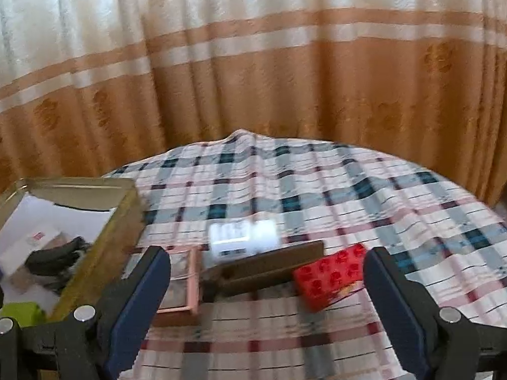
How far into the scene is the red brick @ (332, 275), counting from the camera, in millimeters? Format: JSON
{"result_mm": 208}
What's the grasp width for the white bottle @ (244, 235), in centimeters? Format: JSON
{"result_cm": 3.0}
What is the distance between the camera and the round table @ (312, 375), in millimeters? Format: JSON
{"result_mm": 160}
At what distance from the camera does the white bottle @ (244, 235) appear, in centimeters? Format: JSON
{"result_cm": 24.4}
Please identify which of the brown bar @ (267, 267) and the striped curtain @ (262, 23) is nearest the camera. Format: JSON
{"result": "brown bar"}
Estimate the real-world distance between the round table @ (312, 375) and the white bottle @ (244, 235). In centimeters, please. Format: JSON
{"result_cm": 12.2}
